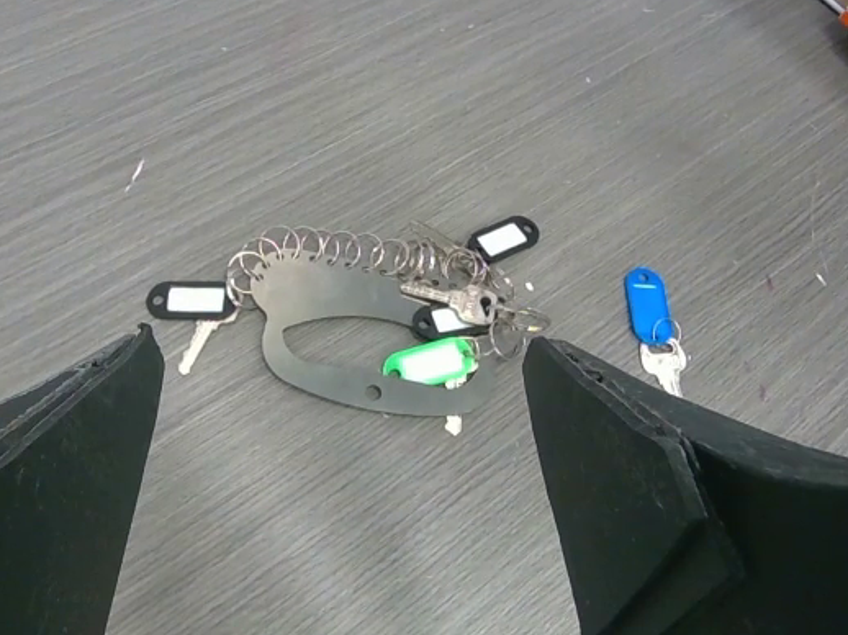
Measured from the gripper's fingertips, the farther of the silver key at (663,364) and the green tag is the silver key.
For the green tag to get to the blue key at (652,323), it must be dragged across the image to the right.
